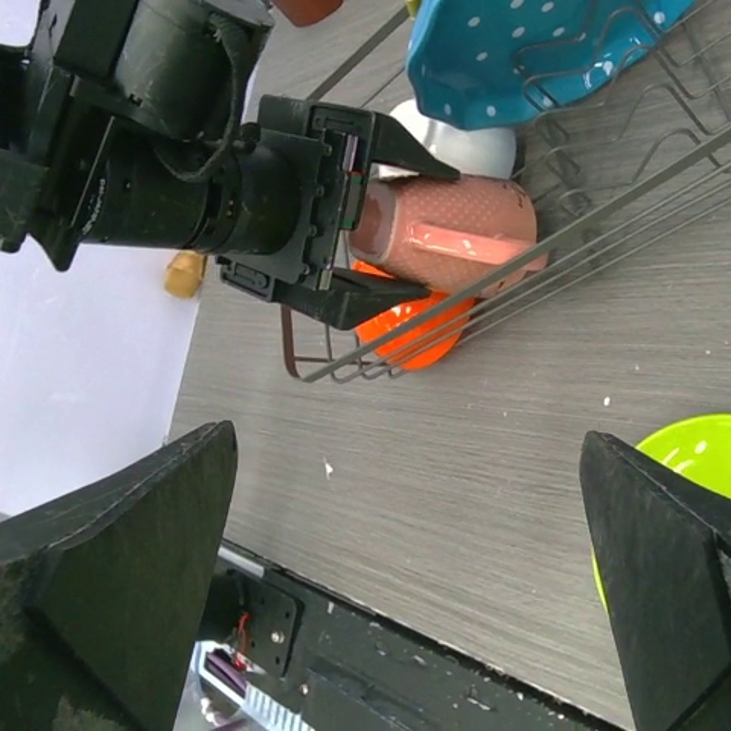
Operator: Tell me the along-axis distance from the gripper's tips to the mug @ <446, 229>.
Robot: Around 22.5 cm
Operator: How far away is the dish rack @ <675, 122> from the hand's fingertips?
Robot: Around 38.7 cm
Operator: State the lateral offset of the blue plate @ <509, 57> with respect to the gripper tips.
Robot: 6.3 cm to the right
Operator: The blue plate: still ahead of the fingertips after they advance 60 cm in the direction they face? Reply YES or NO.
Robot: NO
